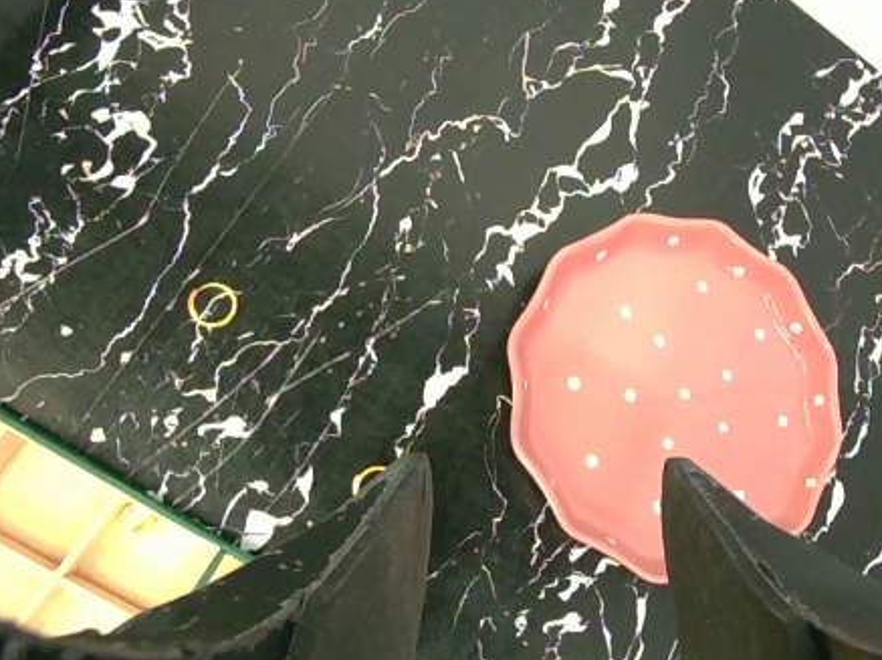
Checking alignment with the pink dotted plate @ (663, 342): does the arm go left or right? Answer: right
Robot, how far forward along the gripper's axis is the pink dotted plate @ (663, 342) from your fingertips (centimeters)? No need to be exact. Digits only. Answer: 21
